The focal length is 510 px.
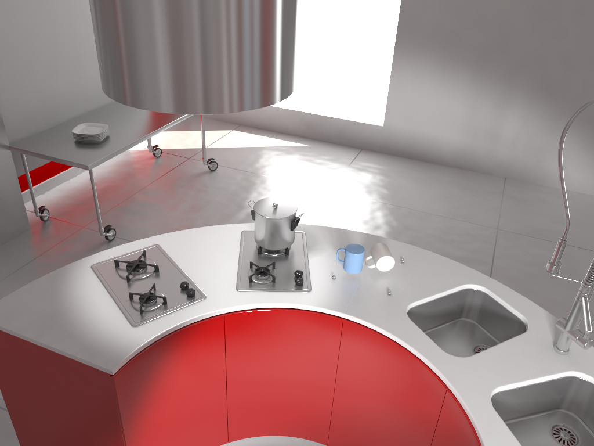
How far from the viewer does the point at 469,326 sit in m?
2.20

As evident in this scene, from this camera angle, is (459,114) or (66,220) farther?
(459,114)

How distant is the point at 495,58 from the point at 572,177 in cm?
137

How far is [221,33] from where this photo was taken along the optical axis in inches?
55.2

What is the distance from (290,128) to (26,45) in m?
2.90

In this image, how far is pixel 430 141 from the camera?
5.31 meters

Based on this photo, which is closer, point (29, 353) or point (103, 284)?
point (29, 353)

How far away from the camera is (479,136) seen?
510 cm

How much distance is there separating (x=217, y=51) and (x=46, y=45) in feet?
9.76

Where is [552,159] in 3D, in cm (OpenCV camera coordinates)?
(245, -60, 493)

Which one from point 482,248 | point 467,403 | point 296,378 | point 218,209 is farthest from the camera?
point 218,209

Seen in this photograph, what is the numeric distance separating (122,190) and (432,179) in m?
2.93

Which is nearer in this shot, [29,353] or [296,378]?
[29,353]

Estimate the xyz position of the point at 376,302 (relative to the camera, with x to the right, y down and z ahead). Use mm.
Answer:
(312, 312, 2013)

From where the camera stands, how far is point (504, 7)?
4502 mm

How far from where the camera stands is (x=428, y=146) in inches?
210

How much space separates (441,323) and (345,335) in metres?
0.46

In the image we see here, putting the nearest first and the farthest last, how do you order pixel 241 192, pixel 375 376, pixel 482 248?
pixel 375 376
pixel 482 248
pixel 241 192

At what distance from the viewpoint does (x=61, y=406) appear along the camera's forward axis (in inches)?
74.8

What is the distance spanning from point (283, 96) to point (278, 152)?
151 inches

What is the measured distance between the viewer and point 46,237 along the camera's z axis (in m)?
3.87

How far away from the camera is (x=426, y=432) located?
6.09 feet

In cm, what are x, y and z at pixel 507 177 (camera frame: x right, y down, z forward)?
(212, -45, 517)
